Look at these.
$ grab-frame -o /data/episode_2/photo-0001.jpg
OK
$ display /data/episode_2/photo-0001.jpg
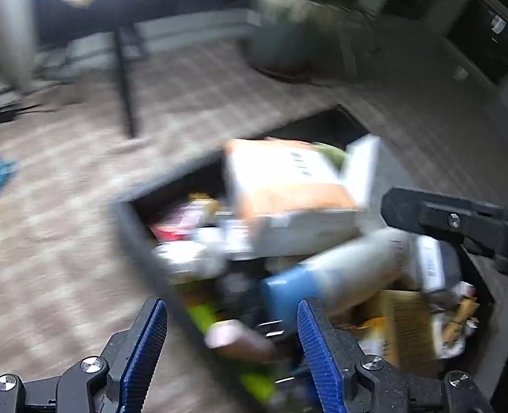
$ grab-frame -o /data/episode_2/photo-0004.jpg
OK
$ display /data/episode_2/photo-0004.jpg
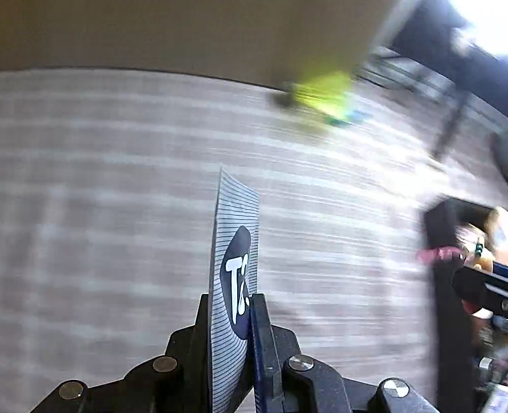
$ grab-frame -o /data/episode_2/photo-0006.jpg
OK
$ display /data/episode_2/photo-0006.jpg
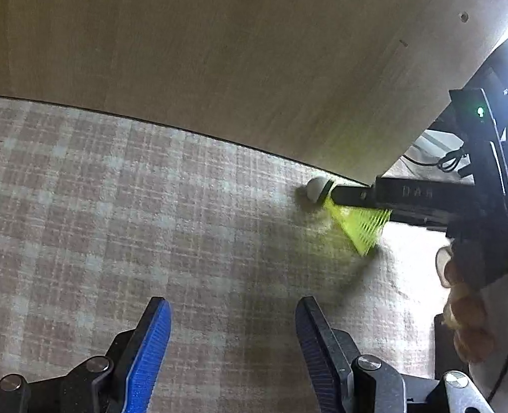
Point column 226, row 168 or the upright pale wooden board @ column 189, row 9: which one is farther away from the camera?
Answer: point column 226, row 168
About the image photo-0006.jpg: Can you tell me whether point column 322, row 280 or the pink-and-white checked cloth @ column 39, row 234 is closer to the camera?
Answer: the pink-and-white checked cloth @ column 39, row 234
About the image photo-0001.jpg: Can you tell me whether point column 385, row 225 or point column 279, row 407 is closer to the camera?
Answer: point column 279, row 407
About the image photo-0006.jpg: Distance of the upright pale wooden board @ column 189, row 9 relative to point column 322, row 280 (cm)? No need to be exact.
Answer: 22 centimeters
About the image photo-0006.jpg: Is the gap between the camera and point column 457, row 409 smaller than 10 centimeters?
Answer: yep
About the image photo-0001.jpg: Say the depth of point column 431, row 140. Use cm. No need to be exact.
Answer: 53 centimeters
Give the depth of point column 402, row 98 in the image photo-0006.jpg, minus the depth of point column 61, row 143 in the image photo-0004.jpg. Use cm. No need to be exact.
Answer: -3 centimeters
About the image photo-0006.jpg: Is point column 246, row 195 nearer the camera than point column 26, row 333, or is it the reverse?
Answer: point column 26, row 333
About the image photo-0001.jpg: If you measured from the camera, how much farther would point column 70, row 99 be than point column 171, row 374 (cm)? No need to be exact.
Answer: 11 centimeters
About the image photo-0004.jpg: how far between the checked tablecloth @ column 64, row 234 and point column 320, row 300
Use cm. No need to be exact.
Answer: 22 centimeters
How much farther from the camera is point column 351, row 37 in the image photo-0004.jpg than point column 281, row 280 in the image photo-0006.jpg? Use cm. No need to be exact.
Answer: 6 centimeters
